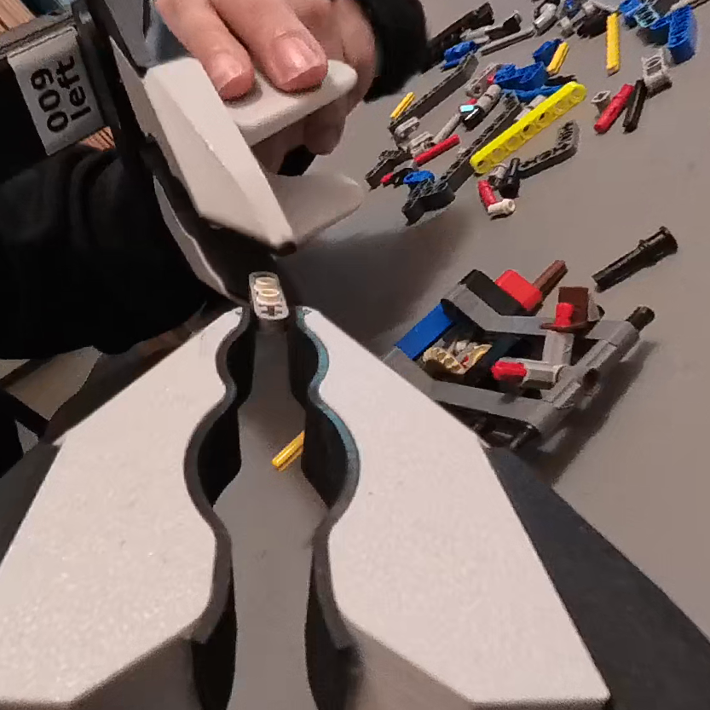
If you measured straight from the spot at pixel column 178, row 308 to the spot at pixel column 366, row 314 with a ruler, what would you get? It's about 0.154 metres.
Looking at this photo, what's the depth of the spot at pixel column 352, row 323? About 0.308 metres.
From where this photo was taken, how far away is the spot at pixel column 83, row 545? Roughly 0.075 metres.
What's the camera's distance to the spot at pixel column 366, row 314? Close to 0.305 metres.
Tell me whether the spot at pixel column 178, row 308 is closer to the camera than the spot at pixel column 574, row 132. No.
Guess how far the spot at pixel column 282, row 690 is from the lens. Roughly 0.187 metres.
